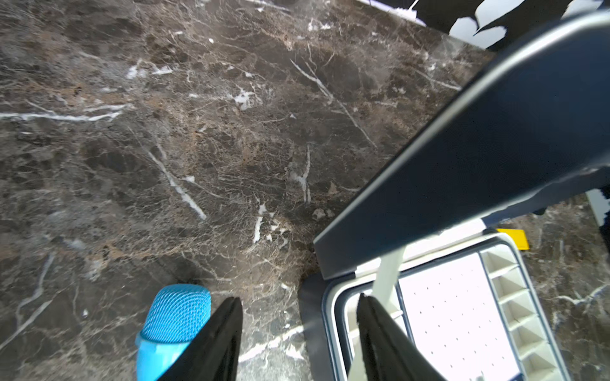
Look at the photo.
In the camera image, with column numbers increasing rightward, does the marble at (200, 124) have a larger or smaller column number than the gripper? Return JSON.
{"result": "smaller"}
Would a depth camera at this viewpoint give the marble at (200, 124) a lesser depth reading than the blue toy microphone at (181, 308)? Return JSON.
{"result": "no"}
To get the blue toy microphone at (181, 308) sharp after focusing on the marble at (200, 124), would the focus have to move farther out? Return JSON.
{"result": "no"}
